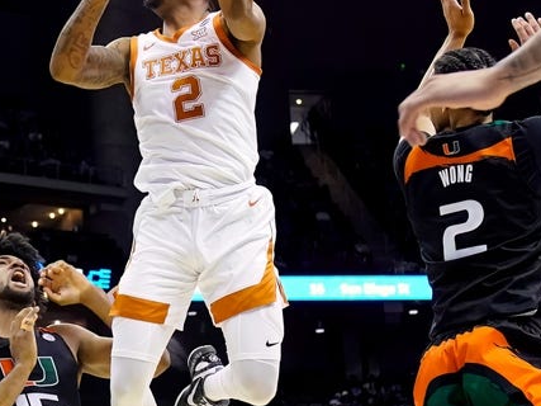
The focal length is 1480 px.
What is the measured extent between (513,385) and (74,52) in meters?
2.91

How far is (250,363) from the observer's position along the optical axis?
697 cm

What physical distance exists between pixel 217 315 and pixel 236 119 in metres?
0.95

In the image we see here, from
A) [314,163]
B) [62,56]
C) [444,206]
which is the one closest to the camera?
[444,206]

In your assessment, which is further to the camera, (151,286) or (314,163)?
(314,163)

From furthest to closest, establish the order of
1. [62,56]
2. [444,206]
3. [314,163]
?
[314,163]
[62,56]
[444,206]

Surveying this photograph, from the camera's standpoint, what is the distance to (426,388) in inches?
230

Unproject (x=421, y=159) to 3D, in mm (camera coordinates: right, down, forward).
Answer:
(621, -181, 6145)

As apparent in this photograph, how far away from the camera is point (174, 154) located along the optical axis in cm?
718

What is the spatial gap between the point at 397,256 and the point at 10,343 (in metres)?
30.3

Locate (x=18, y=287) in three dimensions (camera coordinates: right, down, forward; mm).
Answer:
(-1248, 417, 7320)

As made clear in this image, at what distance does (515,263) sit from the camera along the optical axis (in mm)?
5939

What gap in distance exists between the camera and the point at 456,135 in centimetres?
611

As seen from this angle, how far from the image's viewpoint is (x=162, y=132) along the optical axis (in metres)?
7.19

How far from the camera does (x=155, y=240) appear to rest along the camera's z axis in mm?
7119

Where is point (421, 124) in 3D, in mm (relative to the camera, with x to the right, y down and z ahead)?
(418, -217, 4136)

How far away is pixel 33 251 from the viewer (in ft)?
25.0

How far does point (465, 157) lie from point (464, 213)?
238mm

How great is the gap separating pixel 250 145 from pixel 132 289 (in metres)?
0.94

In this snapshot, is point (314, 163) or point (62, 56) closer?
point (62, 56)

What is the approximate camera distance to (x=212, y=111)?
7.19 metres

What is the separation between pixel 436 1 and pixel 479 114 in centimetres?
3331
